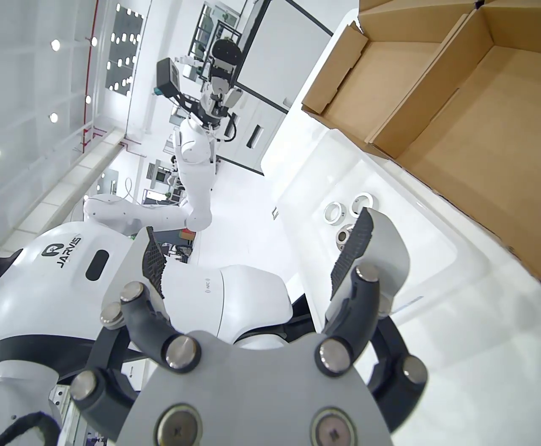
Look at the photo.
Work out how far the spot at pixel x=268, y=93 is from the camera's viewpoint.

95.6 cm.

What's the 3D distance the worktop at x=465, y=338 to the spot at pixel x=129, y=97?

767.3 cm.

In this picture, how far from the camera is the worktop at x=465, y=338?

20.1 cm.

Which is farther out, the spot at pixel x=153, y=328 or the spot at pixel x=157, y=35?

The spot at pixel x=157, y=35.

